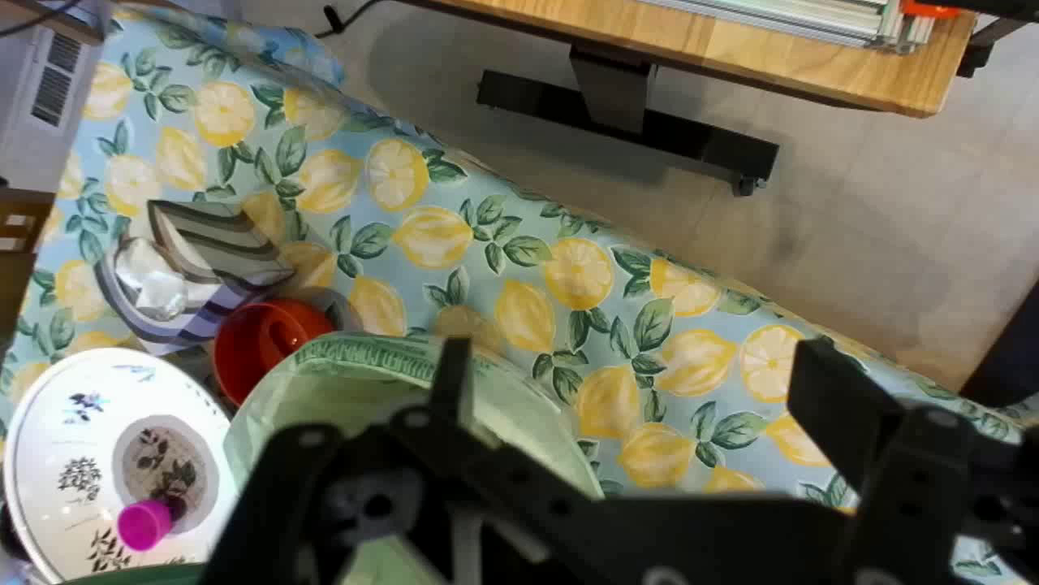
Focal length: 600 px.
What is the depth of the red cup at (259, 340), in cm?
65.1
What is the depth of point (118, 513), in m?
0.742
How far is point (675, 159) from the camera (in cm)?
145.3
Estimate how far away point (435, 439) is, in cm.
11.0
